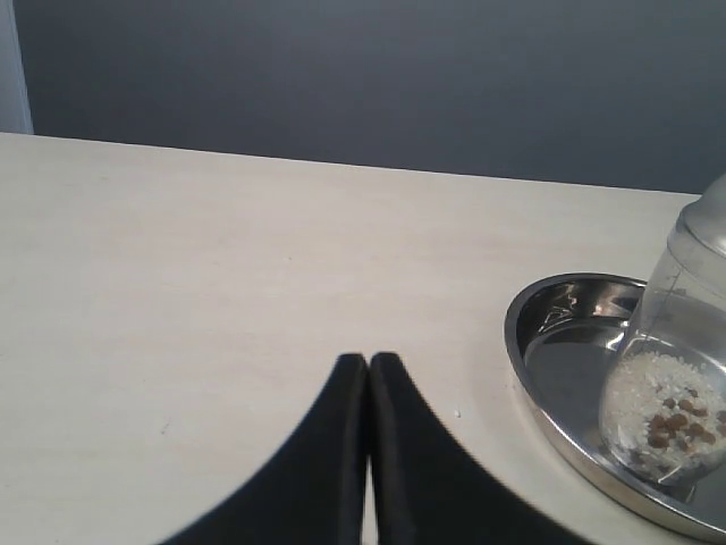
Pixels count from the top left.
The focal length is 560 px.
which is deeper the steel dish at <559, 298> or the shaker bottle at <681, 375>
The farther one is the steel dish.
How far from the camera would you say the spot at pixel <226, 401> is?
Estimated at 0.356 metres.
How far is the spot at pixel <583, 269> from where the picture was taken?
About 0.571 metres from the camera.
Can you estimate how far the spot at pixel <604, 252> is from the steel dish at <559, 298>?
My estimate is 0.173 metres.
Of the spot at pixel <604, 252> and the spot at pixel <81, 341>, which lies nearer to the camera?
The closer one is the spot at pixel <81, 341>.
For this image, determine the depth of the spot at pixel <55, 304>.
Looks like 0.412 metres.
please estimate depth for the spot at pixel <560, 144>
I'd say 1.077 metres.
Distance between the shaker bottle at <681, 375> and the spot at pixel <226, 401> please
The distance is about 0.270 metres.
